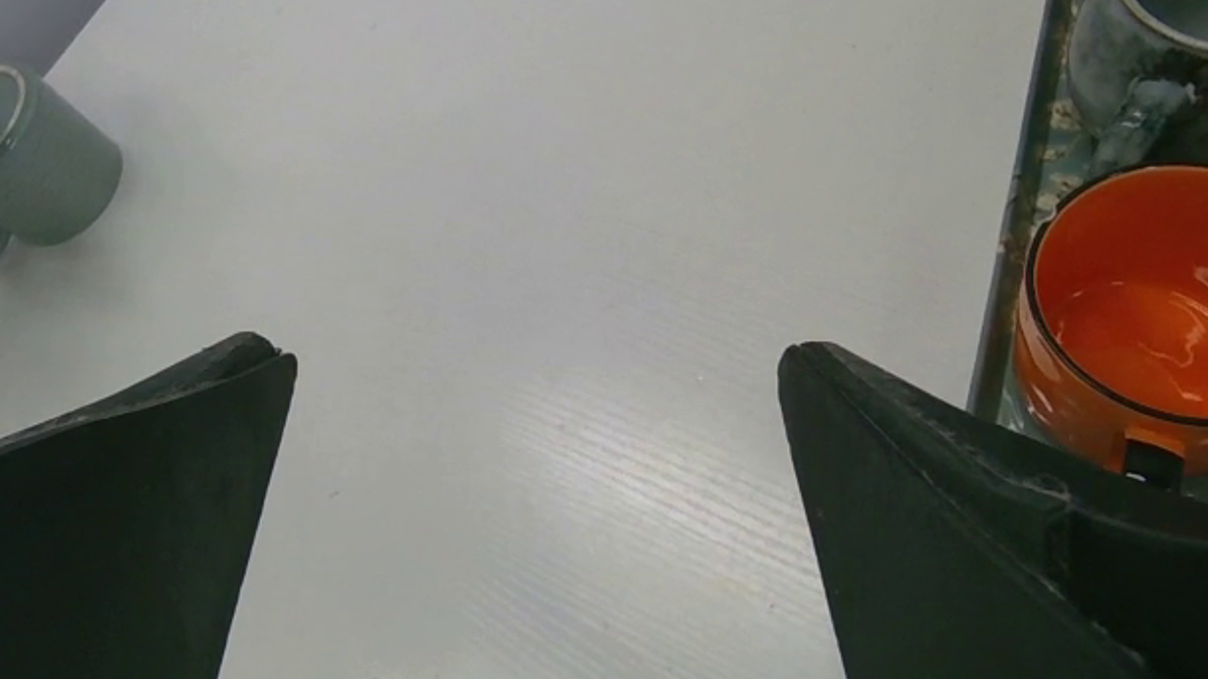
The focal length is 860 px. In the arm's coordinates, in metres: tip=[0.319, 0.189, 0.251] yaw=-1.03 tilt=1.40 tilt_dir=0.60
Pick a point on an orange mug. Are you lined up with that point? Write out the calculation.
Orange mug: at (1193, 318)
Going straight down, the gripper lands at: (739, 575)
Offset right in the picture ≈ 0.184 m
Offset up in the picture ≈ 0.081 m
Picture right, in the arm's axes = (cos(yaw), sin(yaw)) = (cos(-1.03), sin(-1.03)) = (0.515, -0.857)
Picture up, in the arm's axes = (-sin(yaw), cos(yaw)) = (0.857, 0.515)
Move = offset right × picture right + offset up × picture up = 0.184 × (0.515, -0.857) + 0.081 × (0.857, 0.515) = (0.164, -0.116) m
Target = tip + move = (0.319, 0.189) + (0.164, -0.116) = (0.483, 0.073) m
Distance to move = √(0.164² + (-0.116)²) = 0.201 m
Lined up (within 0.02 m)? 0.201 ≥ 0.02, so no
